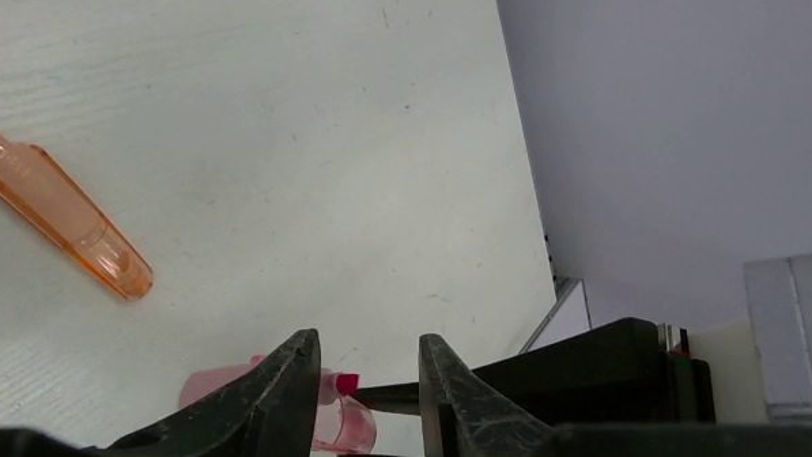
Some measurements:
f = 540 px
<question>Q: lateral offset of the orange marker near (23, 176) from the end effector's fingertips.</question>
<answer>Left: 15.1 centimeters</answer>
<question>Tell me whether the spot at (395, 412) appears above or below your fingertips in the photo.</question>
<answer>Below</answer>
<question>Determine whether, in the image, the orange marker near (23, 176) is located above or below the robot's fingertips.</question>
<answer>Above</answer>
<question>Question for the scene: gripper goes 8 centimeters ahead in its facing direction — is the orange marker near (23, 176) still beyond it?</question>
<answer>Yes</answer>
